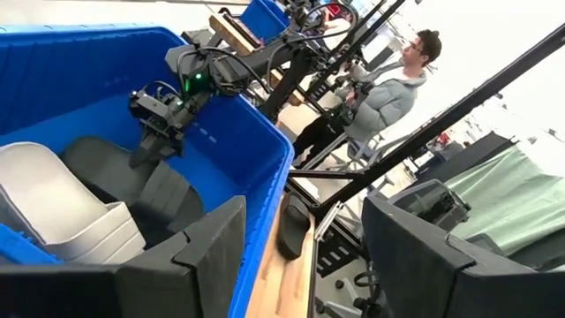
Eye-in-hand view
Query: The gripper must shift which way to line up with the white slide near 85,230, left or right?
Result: left
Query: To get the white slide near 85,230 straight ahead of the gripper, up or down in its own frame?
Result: down
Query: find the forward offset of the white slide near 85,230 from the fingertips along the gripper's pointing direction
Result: around 19.6cm
